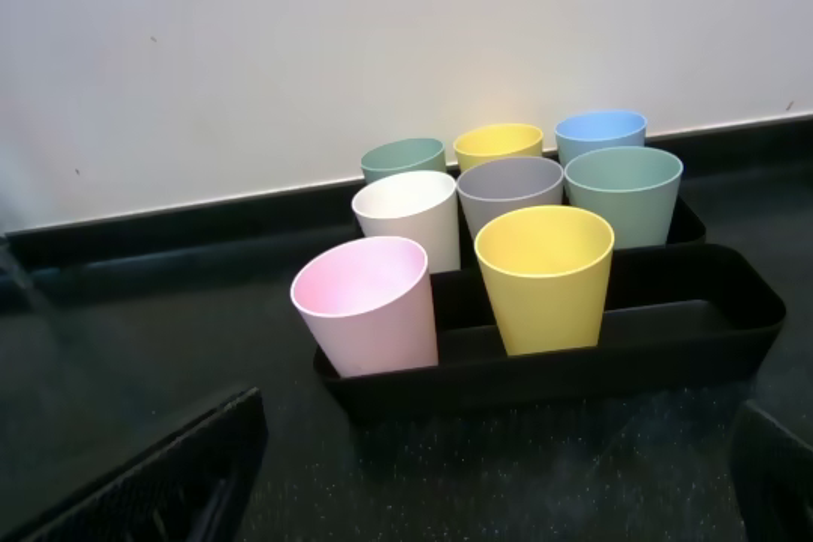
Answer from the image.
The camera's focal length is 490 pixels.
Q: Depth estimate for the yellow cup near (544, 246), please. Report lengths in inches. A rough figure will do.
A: 13 inches
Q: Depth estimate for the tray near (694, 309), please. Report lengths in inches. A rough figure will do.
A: 14 inches
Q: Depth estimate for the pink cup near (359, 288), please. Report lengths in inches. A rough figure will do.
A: 12 inches
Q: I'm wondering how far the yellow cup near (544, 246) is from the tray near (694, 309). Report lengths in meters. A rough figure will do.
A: 0.12 meters
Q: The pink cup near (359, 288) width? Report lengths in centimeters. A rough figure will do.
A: 7 centimeters
